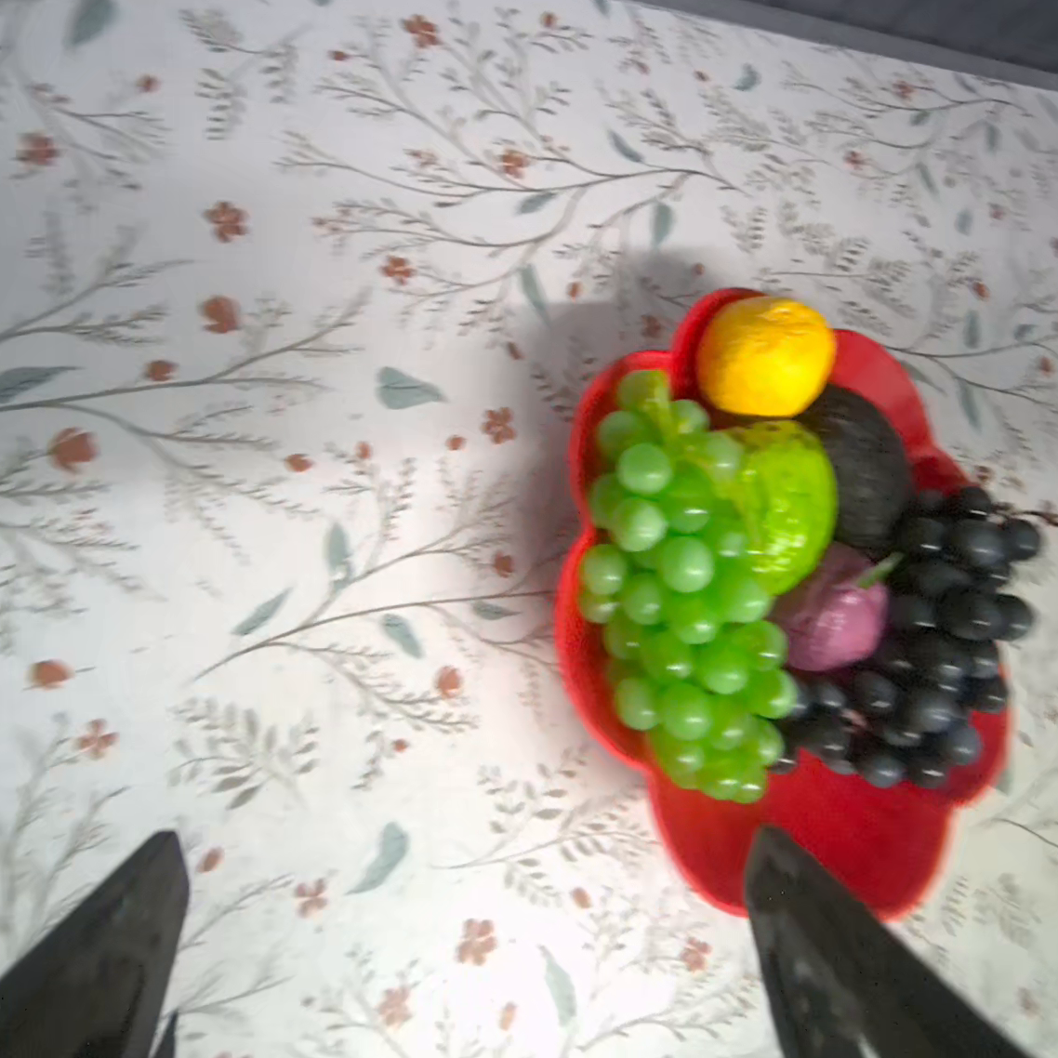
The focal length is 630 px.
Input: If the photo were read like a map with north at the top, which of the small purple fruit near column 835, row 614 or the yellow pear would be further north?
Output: the yellow pear
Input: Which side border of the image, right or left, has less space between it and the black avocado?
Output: right
